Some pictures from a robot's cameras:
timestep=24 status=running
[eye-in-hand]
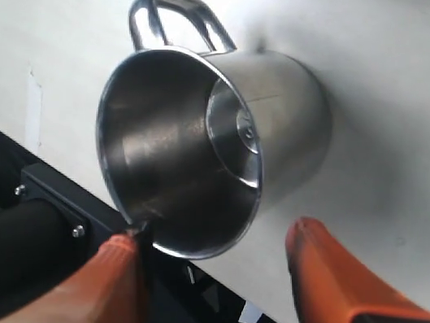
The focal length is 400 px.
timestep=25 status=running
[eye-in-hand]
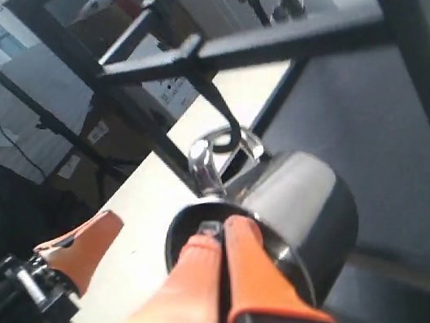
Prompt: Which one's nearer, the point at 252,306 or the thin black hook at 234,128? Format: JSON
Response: {"result": "point at 252,306"}

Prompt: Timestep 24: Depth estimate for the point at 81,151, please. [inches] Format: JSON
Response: {"result_in": 12.9}

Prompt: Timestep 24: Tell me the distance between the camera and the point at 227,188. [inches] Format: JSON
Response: {"result_in": 8.9}

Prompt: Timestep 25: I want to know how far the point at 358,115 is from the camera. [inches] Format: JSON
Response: {"result_in": 12.0}

